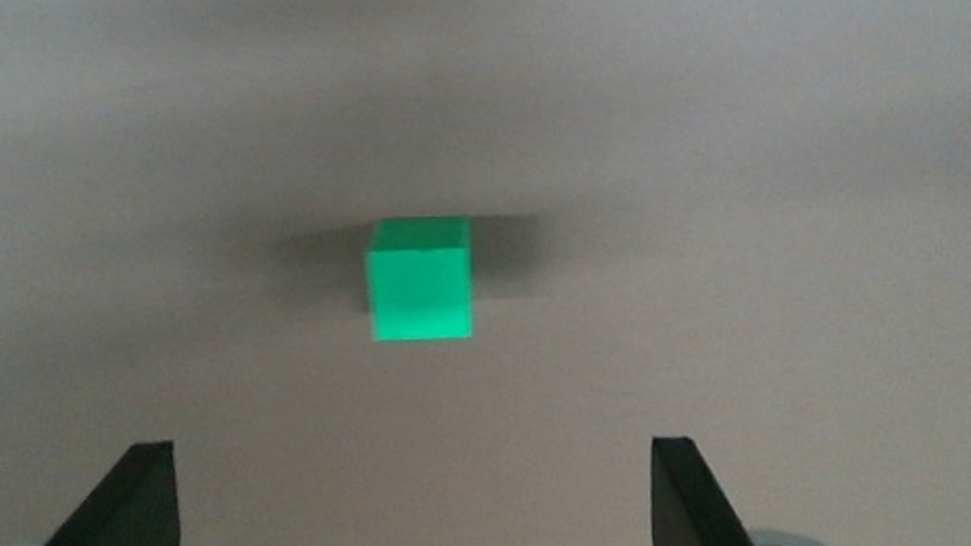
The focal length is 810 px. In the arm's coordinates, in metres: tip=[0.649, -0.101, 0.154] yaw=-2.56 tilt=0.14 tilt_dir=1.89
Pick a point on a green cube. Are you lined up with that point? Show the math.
Green cube: at (417, 261)
Where the gripper would land: (449, 219)
Error right in the picture ~ -0.012 m
Error up in the picture ~ -0.010 m
Picture right, in the arm's axes = (cos(yaw), sin(yaw)) = (cos(-2.56), sin(-2.56)) = (-0.836, -0.549)
Picture up, in the arm's axes = (-sin(yaw), cos(yaw)) = (0.549, -0.836)
Move = error right * picture right + error up * picture up = -0.012 * (-0.836, -0.549) + (-0.010) * (0.549, -0.836) = (0.005, 0.015) m
Goal = tip + move = (0.649, -0.101) + (0.005, 0.015) = (0.654, -0.086) m
Length of the move = sqrt(0.005**2 + 0.015**2) = 0.016 m
Lined up (within 0.02 m)? 0.016 < 0.02, so yes
